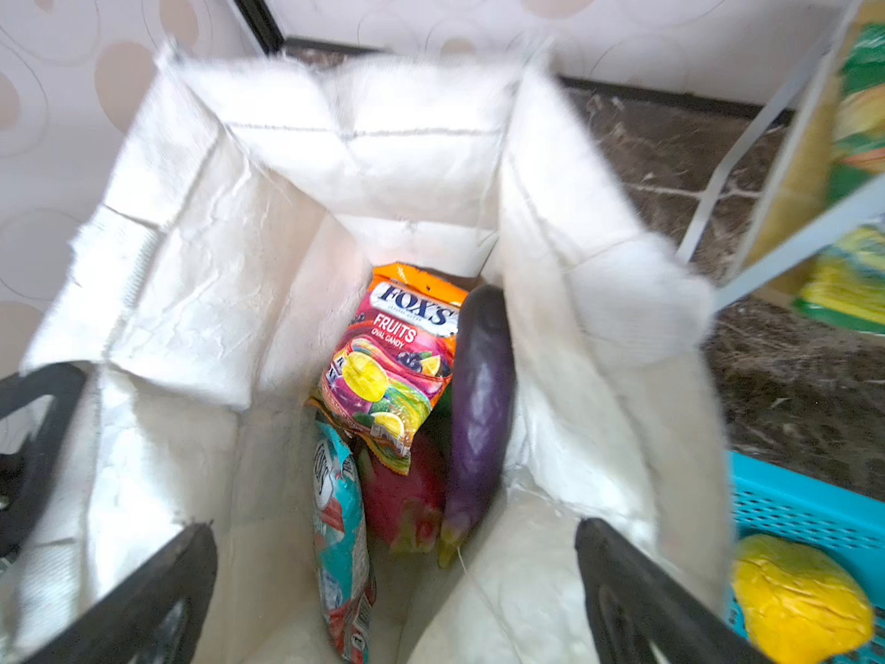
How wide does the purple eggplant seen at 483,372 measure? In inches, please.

about 1.6in

